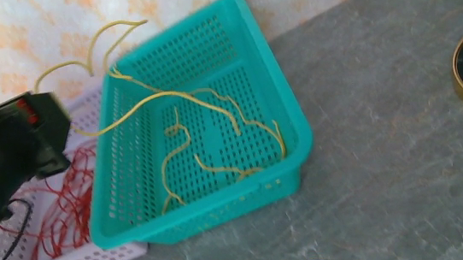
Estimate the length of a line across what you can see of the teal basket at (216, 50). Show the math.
Physical size ≈ 25.8 cm
Edges: (95, 176), (285, 81)
Size in the image = √((285 - 95)² + (176 - 81)²) = 212 px
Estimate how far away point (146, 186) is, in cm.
47.8
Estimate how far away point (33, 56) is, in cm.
56.2
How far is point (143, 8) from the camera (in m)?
0.526
